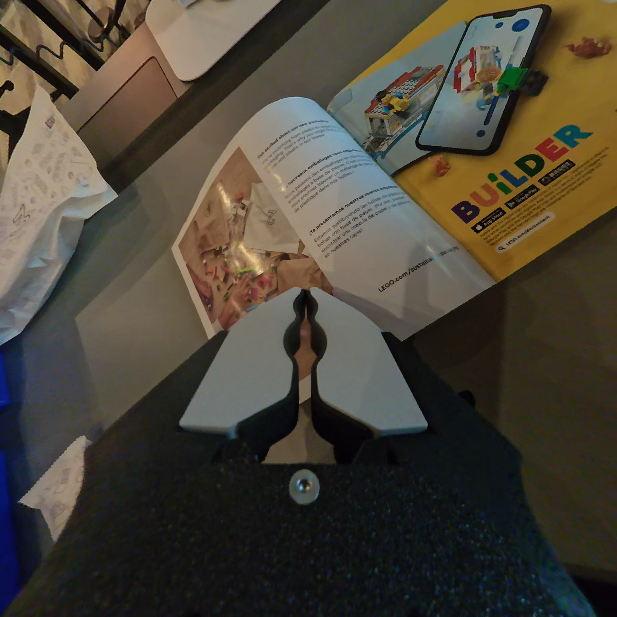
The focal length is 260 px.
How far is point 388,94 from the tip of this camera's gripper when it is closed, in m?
0.159

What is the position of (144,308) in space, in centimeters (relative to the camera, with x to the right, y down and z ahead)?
(-14.9, 0.0, 23.5)

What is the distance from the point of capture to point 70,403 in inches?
9.64

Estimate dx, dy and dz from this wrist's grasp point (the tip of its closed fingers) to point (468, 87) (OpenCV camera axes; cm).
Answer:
(10.4, -13.3, 2.3)

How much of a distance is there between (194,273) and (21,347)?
242 mm

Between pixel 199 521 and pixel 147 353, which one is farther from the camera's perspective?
pixel 147 353

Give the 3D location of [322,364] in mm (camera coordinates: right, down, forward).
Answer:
(5, 18, 82)

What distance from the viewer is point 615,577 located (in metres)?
0.113

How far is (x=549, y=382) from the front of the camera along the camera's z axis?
132 millimetres

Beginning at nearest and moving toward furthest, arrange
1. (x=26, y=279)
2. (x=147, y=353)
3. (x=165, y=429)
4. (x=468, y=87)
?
(x=165, y=429) < (x=468, y=87) < (x=147, y=353) < (x=26, y=279)

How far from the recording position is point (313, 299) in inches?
4.53

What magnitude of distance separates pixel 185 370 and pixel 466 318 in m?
0.147

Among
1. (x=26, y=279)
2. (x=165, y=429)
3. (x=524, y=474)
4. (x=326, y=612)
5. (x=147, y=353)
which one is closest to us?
(x=326, y=612)

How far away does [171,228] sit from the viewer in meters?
0.241

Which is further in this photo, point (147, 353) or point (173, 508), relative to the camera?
point (147, 353)

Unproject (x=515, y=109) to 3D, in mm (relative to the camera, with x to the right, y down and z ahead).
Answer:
(124, -120, 155)

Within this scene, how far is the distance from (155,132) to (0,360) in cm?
30.1

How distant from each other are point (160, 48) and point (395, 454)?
0.440 m

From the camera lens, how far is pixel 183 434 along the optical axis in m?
0.062

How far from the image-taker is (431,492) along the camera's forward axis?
0.159 feet

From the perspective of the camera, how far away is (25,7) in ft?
7.486

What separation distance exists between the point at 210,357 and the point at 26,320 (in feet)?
1.066

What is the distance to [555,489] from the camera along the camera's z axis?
125 mm

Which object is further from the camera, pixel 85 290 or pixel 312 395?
pixel 85 290

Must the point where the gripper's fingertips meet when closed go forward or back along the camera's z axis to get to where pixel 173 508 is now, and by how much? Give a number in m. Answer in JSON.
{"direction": "back", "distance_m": 0.098}

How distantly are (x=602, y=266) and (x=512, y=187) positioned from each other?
60mm

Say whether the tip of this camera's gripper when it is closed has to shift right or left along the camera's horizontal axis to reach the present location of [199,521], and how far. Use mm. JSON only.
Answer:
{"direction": "left", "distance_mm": 17}
